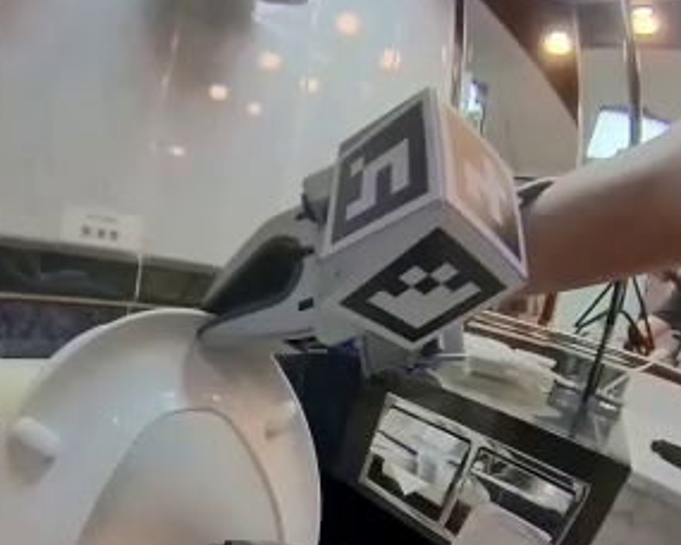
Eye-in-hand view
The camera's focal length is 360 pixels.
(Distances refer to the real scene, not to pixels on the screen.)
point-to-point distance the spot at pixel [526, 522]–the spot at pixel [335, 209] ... 47.2 centimeters
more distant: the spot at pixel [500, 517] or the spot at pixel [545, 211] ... the spot at pixel [500, 517]
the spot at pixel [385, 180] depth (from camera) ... 15.0 centimeters
